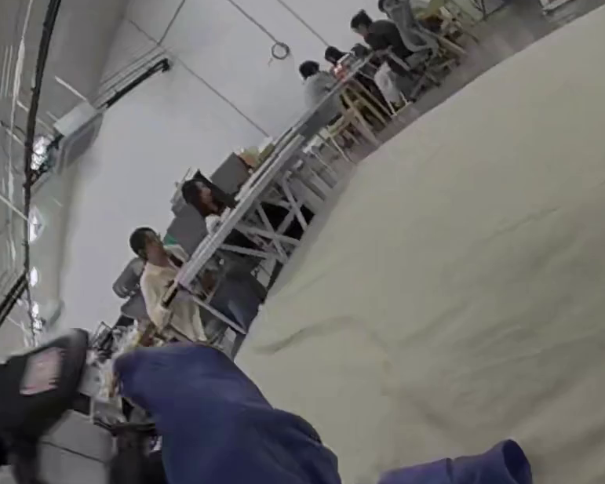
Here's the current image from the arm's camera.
[request] Camera distance of the point at x=139, y=231 in m? Leave out the unit.
[reply] 2.82
[request] Am I right that the point at x=328, y=10 is closer to the camera than the point at x=254, y=114, or not? (Y/N)
[reply] Y.
[request] Which is at a greater distance from the camera, the point at x=490, y=364 or the point at x=576, y=471?
[reply] point at x=490, y=364
[request] What's the range from the camera to the point at x=354, y=296 in m? Leave out the unit.
[reply] 0.81
[request] Please give distance of the point at x=196, y=325 from the point at x=354, y=296. Report lengths in m. Leave out the unit.
[reply] 2.24
[request] Depth to the point at x=196, y=325, please. Report lengths in m. Leave out the unit.
[reply] 2.87
[request] For the log: distance between the point at x=328, y=10 and the point at x=139, y=231 in m? Leave out the unit.
[reply] 5.88
